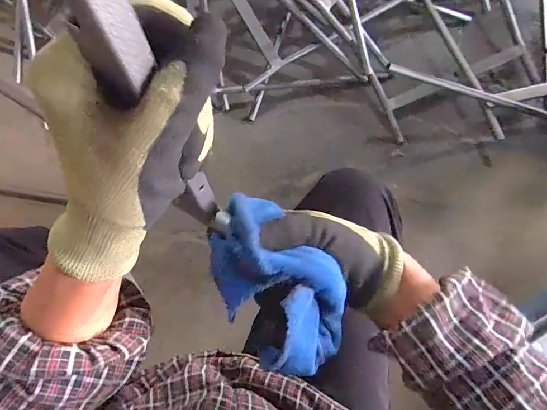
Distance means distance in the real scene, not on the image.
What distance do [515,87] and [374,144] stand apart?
463 millimetres

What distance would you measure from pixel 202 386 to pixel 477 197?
0.924 meters

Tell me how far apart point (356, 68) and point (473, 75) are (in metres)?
0.310

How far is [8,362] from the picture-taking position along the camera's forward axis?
0.697ft

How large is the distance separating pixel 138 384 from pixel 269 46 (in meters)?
0.781

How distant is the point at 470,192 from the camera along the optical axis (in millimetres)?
1040

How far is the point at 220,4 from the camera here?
3.756ft

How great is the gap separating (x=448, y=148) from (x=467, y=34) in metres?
0.369

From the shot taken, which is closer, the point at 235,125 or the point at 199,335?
the point at 199,335

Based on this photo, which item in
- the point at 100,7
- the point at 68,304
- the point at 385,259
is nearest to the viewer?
the point at 100,7

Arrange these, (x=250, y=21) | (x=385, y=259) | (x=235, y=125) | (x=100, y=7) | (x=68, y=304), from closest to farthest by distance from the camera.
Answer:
(x=100, y=7) → (x=68, y=304) → (x=385, y=259) → (x=250, y=21) → (x=235, y=125)

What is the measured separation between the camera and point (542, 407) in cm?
26.3

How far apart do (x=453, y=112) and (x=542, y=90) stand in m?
0.232

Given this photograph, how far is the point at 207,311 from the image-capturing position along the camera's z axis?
0.926 m

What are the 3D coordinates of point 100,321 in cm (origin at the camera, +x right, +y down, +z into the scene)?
(-11.8, 7.9, 25.0)

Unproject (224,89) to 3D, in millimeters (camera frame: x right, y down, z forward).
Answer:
(-130, -308, 986)

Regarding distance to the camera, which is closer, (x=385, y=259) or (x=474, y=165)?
(x=385, y=259)

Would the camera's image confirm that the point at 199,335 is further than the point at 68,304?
Yes

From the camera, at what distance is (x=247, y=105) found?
102.1 cm

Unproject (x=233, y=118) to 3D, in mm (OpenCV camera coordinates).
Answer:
(-111, -239, 1026)

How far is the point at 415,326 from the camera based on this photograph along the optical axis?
28.9 cm

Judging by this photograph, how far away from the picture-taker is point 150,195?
0.577 ft

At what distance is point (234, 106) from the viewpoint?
1.023 meters
